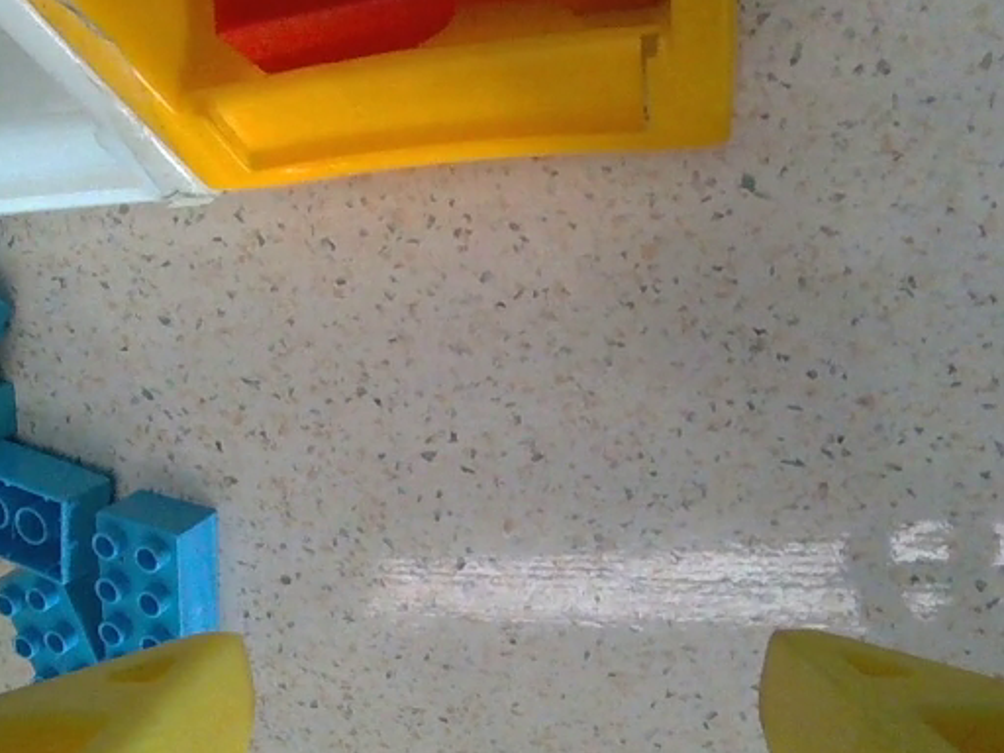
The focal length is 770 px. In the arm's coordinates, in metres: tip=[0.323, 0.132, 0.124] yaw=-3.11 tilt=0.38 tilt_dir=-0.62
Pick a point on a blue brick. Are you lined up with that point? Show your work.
Blue brick: at (8, 499)
Where the gripper would land: (634, 420)
Offset right in the image ≈ -0.198 m
Offset up in the image ≈ -0.036 m
Image right, in the arm's axes = (cos(yaw), sin(yaw)) = (cos(-3.11), sin(-3.11)) = (-1.000, -0.032)
Image up, in the arm's axes = (-sin(yaw), cos(yaw)) = (0.032, -1.000)
Move = offset right × image right + offset up × image up = -0.198 × (-1.000, -0.032) + (-0.036) × (0.032, -1.000) = (0.197, 0.042) m
Target = tip + move = (0.323, 0.132) + (0.197, 0.042) = (0.520, 0.174) m
Length of the move = √(0.197² + 0.042²) = 0.201 m
Lined up (within 0.02 m)? 0.201 ≥ 0.02, so no
